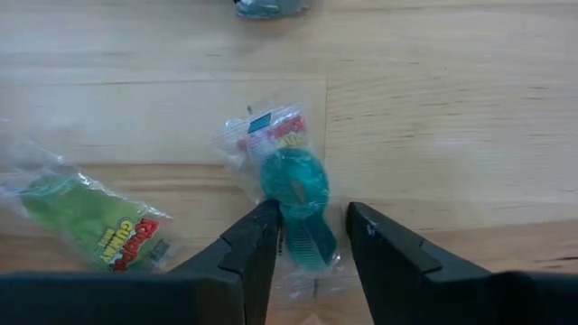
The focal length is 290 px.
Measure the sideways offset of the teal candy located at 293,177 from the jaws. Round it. 1 cm to the left or so.
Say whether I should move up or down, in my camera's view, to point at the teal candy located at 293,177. The gripper should go up.
